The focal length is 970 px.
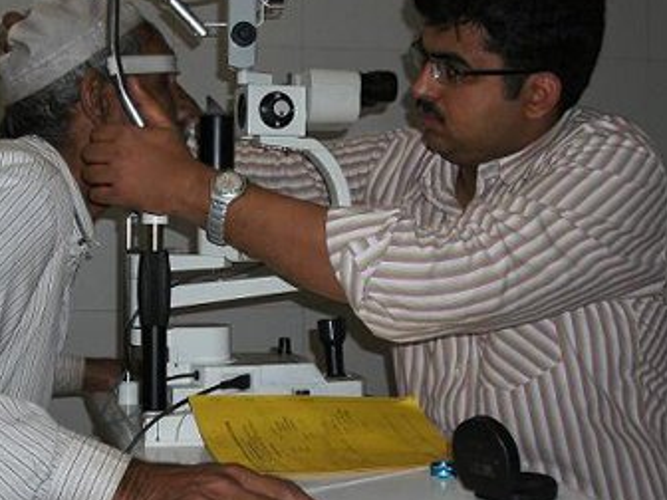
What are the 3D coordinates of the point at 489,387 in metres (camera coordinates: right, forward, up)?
(0.22, 1.41, -0.20)

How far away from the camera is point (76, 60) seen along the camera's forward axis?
1.32 meters

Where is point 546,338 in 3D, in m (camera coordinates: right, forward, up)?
(0.30, 1.39, -0.12)

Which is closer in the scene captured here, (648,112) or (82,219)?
(82,219)

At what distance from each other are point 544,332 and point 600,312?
0.27 ft

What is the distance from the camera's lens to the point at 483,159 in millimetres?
1523

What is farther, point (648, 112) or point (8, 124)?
point (648, 112)

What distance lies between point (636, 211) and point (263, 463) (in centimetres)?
63

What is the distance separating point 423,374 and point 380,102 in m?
0.44

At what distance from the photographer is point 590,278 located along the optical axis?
4.28 ft

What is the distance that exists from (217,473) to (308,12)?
73.0 inches

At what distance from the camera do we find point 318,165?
4.54ft

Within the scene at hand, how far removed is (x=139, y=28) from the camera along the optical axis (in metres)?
1.39

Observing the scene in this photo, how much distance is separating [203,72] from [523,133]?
121 cm

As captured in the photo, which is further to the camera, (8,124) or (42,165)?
(8,124)

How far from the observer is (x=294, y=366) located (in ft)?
4.59

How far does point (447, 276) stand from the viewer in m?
1.23

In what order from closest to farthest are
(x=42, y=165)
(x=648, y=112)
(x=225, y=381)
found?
(x=42, y=165) < (x=225, y=381) < (x=648, y=112)

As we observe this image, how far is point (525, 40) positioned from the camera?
1437 millimetres

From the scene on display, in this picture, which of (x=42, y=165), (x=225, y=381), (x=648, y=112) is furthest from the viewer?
(x=648, y=112)

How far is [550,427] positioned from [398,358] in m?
0.31

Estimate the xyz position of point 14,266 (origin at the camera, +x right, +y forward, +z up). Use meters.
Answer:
(-0.36, 1.08, -0.02)

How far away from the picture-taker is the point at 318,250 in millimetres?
1230
